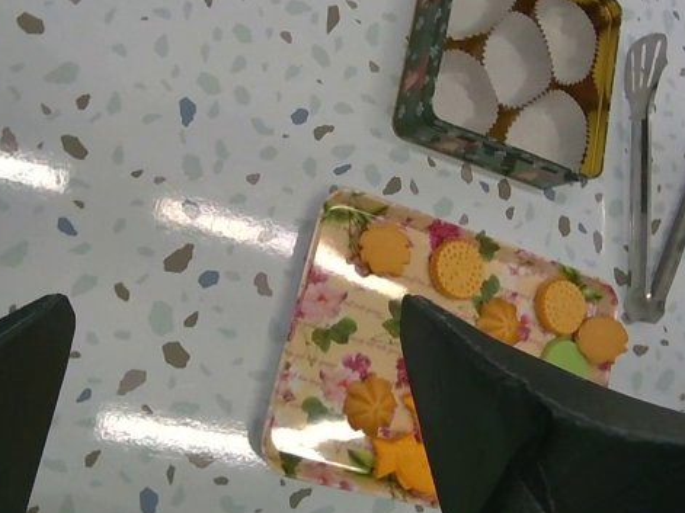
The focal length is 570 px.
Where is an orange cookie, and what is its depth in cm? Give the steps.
Location: (454, 268)
Edges: (456, 240), (456, 298)
Size in pixels = 298 − 240 = 58 px
Physical size ≈ 4.6 cm
Distance = focal length × physical size ÷ size in pixels = 570 × 4.6 ÷ 58 = 45.2 cm
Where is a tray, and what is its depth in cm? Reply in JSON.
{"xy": [345, 323], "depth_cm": 43.1}
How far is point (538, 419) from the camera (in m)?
0.077
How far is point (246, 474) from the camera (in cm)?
39.9
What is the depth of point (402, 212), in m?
0.448
